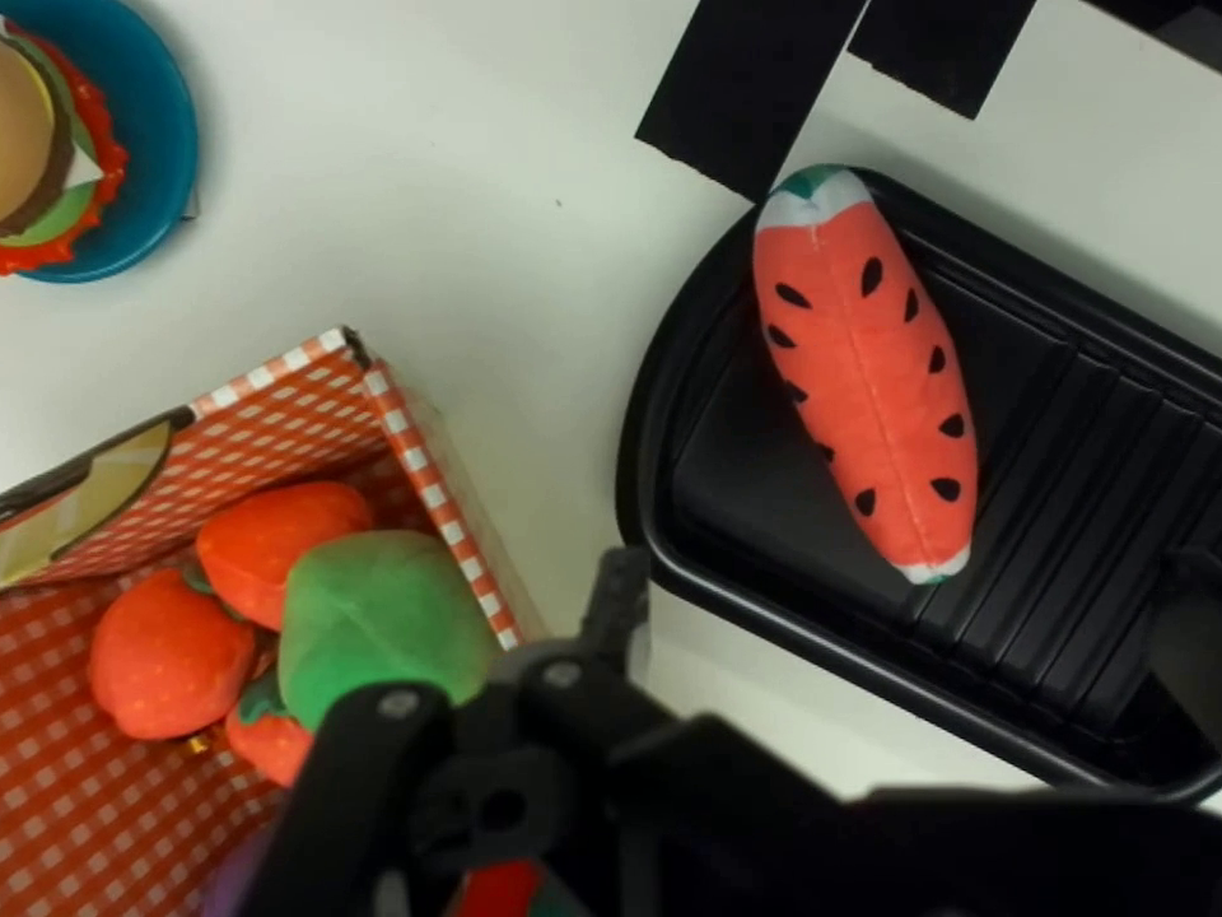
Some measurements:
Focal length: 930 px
need width of the watermelon slice
No need to be exact. Answer in a sentence.
The real width of the watermelon slice is roughly 2 inches.
Looking at this photo, is the black tray or the watermelon slice farther from where the picture was taken? Answer in a sentence.
In terms of distance to the camera, between the black tray and the watermelon slice the larger belongs to the black tray.
